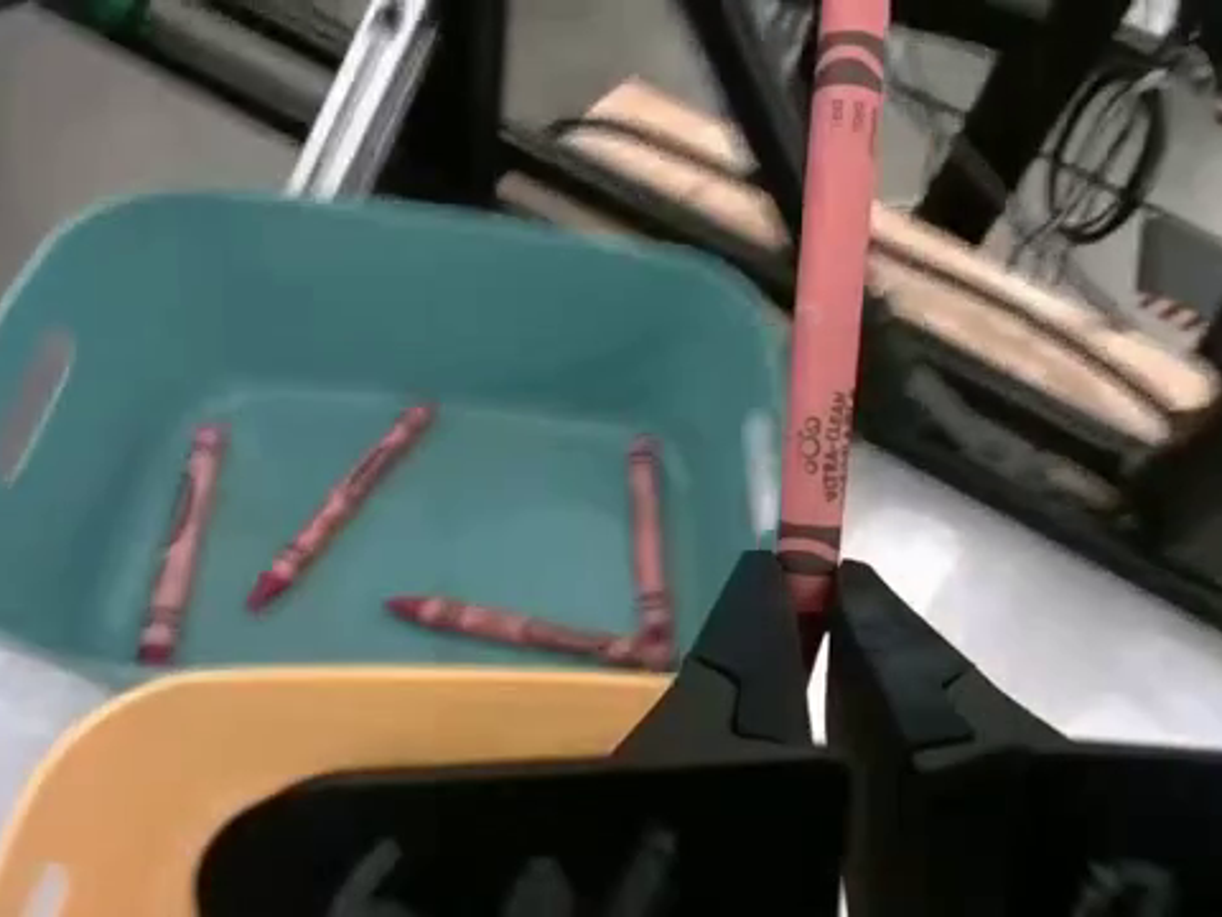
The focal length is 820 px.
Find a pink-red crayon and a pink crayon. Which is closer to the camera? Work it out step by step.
Pink-red crayon: at (350, 492), depth ≈ 27.0 cm
Pink crayon: at (849, 92), depth ≈ 10.0 cm
Comparison: 10.0 < 27.0
Closer: pink crayon
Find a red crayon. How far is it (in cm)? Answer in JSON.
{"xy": [655, 620], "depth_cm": 27.5}
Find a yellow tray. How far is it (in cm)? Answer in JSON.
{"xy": [207, 739], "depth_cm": 19.1}
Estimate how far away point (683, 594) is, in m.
0.286
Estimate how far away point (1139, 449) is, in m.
0.377
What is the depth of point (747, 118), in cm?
27.6
